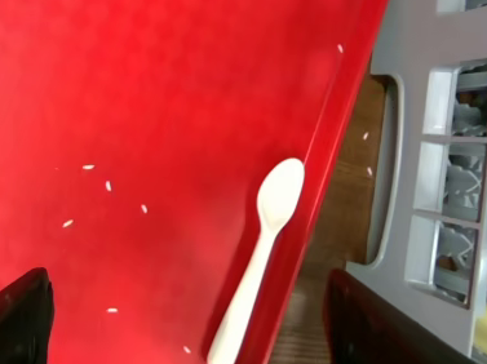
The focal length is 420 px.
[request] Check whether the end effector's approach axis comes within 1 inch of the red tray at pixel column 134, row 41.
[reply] nope
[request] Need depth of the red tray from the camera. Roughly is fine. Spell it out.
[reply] eleven inches
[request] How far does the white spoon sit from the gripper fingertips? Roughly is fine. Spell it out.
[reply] eight inches
